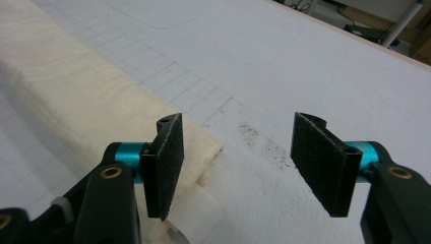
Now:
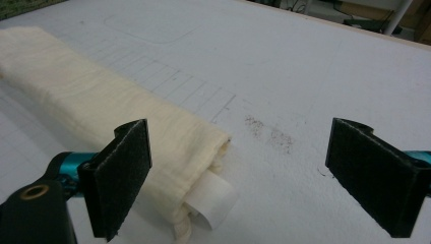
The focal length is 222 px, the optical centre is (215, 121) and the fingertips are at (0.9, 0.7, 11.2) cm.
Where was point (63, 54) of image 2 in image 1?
[45, 28]
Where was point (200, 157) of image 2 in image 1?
[188, 170]
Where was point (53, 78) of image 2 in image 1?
[29, 56]
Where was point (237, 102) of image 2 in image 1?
[233, 105]
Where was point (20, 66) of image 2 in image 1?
out of view
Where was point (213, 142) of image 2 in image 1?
[204, 153]
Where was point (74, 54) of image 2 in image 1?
[58, 29]
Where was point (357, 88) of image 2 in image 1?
[357, 104]
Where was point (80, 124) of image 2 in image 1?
[55, 115]
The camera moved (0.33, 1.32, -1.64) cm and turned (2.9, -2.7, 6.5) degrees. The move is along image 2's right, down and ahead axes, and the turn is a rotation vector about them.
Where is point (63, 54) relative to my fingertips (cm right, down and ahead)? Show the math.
In image 1: (45, 28)
Lens distortion: small
With the camera's turn undone = (45, 28) rotated by (-2.9, 2.7, -6.5) degrees = (55, 62)
Shift in x = 55 - 63 = -8 px, too small to triangulate
Depth by eye ≈ 24.1 cm
Right of the camera ≈ -16.7 cm
Down from the camera ≈ -7.4 cm
From the fingertips = (right, down, depth) - fingertips = (-16.7, -7.4, 24.1) - (0.9, 0.7, 11.2) = (-17.6, -8.1, 12.9) cm
Would the fingertips close on that exact spot? no
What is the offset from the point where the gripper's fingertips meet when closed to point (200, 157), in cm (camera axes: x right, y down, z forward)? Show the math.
In image 1: (188, 170)
Lens distortion: small
With the camera's turn undone = (188, 170) rotated by (-2.9, 2.7, -6.5) degrees = (205, 184)
Shift in y = 184 - 157 = 27 px
Pixels from centre = 184 - 121 = 63 px
Depth = (focal length × move down - pixels from centre × move ahead) / shift = (222 × 1.32 - 63 × (-1.64)) / 27 = (293.04 - (-103.32)) / 27 = 396.36 / 27 = 14.7 cm
Right of the camera = (x - centre x) × depth / focal length = (200 - 215) × 14.7 / 222 = -1.0 cm
Down from the camera = (y - centre y) × depth / focal length = (157 - 121) × 14.7 / 222 = 2.4 cm
From the fingertips = (right, down, depth) - fingertips = (-1.0, 2.4, 14.7) - (0.9, 0.7, 11.2) = (-1.9, 1.7, 3.5) cm
Would the fingertips close on that exact spot? no
